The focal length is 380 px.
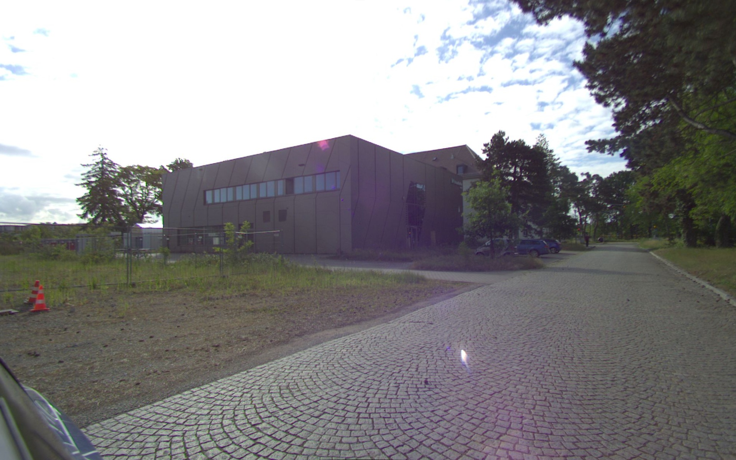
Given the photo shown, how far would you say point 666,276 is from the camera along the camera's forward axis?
1437cm

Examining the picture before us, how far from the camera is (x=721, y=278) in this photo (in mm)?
12117

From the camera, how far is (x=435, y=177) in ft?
154

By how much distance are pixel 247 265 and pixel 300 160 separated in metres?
19.7

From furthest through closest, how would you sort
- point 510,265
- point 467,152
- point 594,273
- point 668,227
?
point 467,152
point 668,227
point 510,265
point 594,273

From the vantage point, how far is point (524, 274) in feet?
53.9

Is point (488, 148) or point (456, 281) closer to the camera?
point (456, 281)

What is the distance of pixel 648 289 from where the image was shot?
10720 mm

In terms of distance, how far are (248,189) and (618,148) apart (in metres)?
35.7

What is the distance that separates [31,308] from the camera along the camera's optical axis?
828cm

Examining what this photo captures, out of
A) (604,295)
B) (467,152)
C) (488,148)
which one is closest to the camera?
(604,295)

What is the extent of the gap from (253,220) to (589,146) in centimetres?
3223

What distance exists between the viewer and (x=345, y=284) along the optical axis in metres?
12.1

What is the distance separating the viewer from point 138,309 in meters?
8.49

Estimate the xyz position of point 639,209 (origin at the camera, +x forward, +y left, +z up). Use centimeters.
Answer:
(4162, -3020, 199)

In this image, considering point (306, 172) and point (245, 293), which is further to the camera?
point (306, 172)

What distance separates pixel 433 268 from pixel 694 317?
11.8 metres

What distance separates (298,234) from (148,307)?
26864 millimetres

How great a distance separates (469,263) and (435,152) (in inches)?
2466

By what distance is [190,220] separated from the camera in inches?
1784

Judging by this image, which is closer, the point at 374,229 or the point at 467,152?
the point at 374,229

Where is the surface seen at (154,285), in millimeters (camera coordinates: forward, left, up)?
(13226, 7180, -1889)

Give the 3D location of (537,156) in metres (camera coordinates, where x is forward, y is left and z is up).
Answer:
(57.99, -26.56, 10.71)
